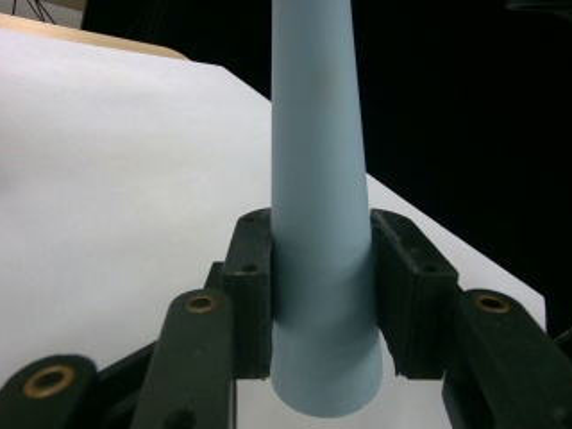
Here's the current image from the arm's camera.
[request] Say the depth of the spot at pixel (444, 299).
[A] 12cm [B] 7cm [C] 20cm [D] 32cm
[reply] B
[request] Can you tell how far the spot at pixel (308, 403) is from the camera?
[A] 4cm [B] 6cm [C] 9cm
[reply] C
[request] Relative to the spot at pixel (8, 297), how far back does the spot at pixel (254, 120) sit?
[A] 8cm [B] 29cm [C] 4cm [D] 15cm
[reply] B
